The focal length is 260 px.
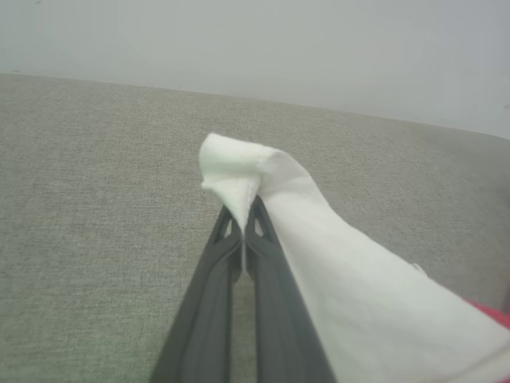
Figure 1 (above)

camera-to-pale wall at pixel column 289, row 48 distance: 46.4cm
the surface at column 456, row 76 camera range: 56.1cm
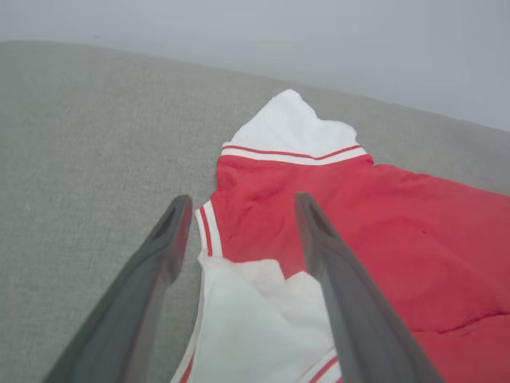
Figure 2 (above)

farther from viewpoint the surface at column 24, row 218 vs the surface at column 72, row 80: the surface at column 72, row 80
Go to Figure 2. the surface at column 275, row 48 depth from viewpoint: 50.5cm
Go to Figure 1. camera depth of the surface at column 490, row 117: 66.1cm
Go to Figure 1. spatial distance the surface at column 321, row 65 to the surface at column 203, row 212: 43.8cm
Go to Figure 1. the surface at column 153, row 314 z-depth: 13.0cm
